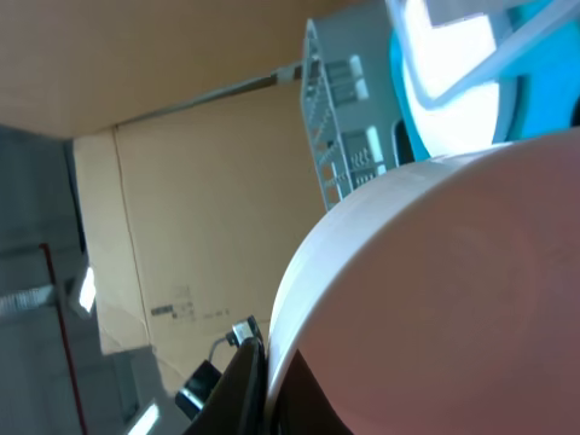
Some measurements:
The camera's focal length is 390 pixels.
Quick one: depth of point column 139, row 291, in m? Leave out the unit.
1.145
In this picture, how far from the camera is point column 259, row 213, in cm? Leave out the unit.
115.1
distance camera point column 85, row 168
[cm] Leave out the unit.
112.8
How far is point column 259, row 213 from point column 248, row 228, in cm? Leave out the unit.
5.6
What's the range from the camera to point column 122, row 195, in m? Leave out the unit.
1.135
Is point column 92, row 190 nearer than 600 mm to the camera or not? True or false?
false
